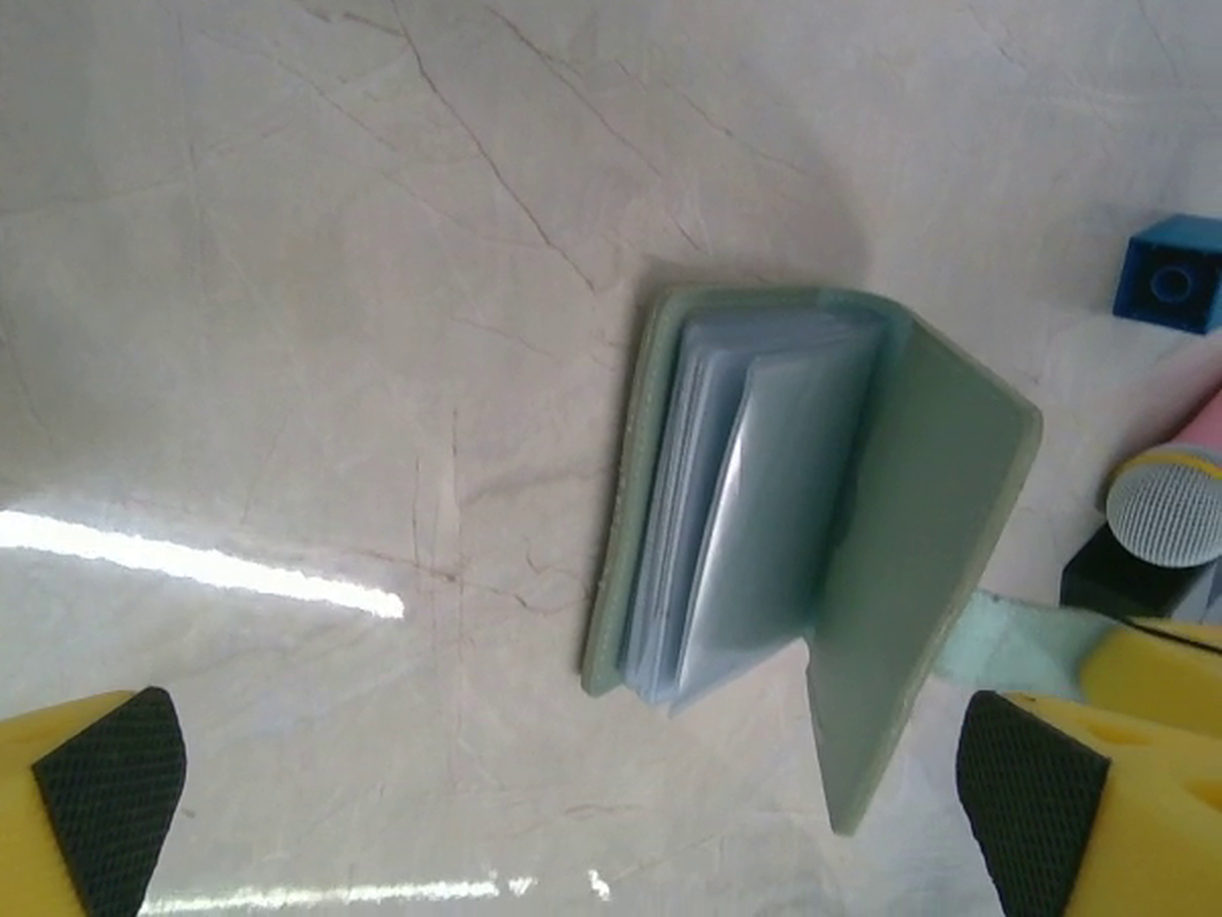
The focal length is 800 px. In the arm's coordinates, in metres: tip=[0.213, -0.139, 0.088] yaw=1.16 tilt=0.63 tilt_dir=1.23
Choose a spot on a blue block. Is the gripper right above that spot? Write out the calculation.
Blue block: at (1172, 276)
Going straight down, the gripper lands at: (333, 499)
Gap right in the picture: about 0.307 m
Gap up in the picture: about 0.005 m
Picture right, in the arm's axes = (cos(yaw), sin(yaw)) = (cos(1.16), sin(1.16)) = (0.399, 0.917)
Picture up, in the arm's axes = (-sin(yaw), cos(yaw)) = (-0.917, 0.399)
Move = gap right * picture right + gap up * picture up = 0.307 * (0.399, 0.917) + 0.005 * (-0.917, 0.399) = (0.118, 0.284) m
Goal = tip + move = (0.213, -0.139) + (0.118, 0.284) = (0.331, 0.145) m
Length of the move = sqrt(0.118^2 + 0.284^2) = 0.308 m
Lined up (within 0.02 m)? 0.308 >= 0.02, so no
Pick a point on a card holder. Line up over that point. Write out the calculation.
Card holder: at (737, 503)
Going straight down, the gripper lands at: (333, 499)
Gap right in the picture: about 0.083 m
Gap up in the picture: about -0.018 m
Picture right, in the arm's axes = (cos(yaw), sin(yaw)) = (cos(1.16), sin(1.16)) = (0.399, 0.917)
Picture up, in the arm's axes = (-sin(yaw), cos(yaw)) = (-0.917, 0.399)
Move = gap right * picture right + gap up * picture up = 0.083 * (0.399, 0.917) + (-0.018) * (-0.917, 0.399) = (0.050, 0.069) m
Goal = tip + move = (0.213, -0.139) + (0.050, 0.069) = (0.263, -0.070) m
Length of the move = sqrt(0.050^2 + 0.069^2) = 0.085 m
Lined up before moving (within 0.02 m)? 0.085 >= 0.02, so no
